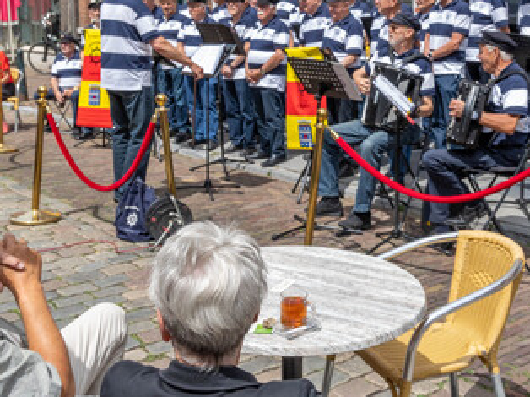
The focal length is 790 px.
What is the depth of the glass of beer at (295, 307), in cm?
289.1
